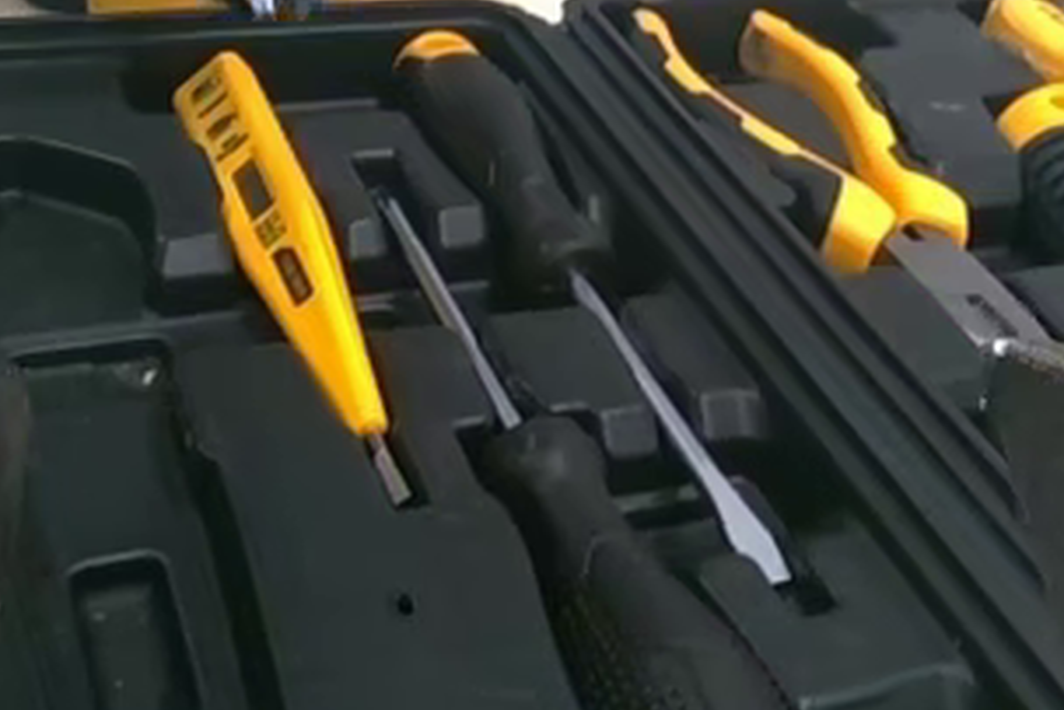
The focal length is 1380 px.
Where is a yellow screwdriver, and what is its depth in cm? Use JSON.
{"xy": [274, 218], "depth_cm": 25.5}
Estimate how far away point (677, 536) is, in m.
0.210
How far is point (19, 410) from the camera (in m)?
0.098
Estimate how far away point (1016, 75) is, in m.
0.340
